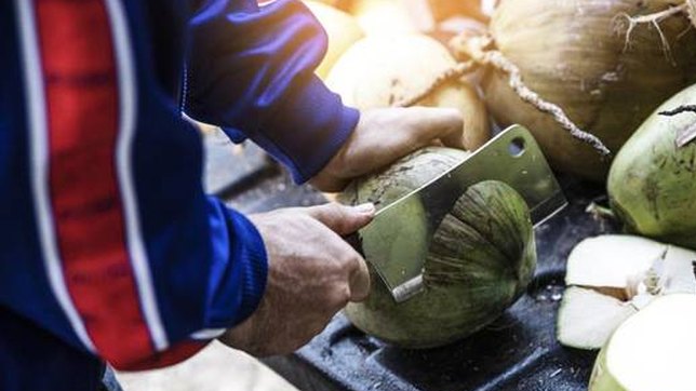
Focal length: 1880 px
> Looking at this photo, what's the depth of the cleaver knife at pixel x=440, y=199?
1.55m
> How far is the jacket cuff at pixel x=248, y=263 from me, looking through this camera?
1.29m
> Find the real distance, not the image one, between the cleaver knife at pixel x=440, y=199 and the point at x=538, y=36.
0.34m
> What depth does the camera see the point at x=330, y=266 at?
1.38m
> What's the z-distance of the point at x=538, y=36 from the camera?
1.82m
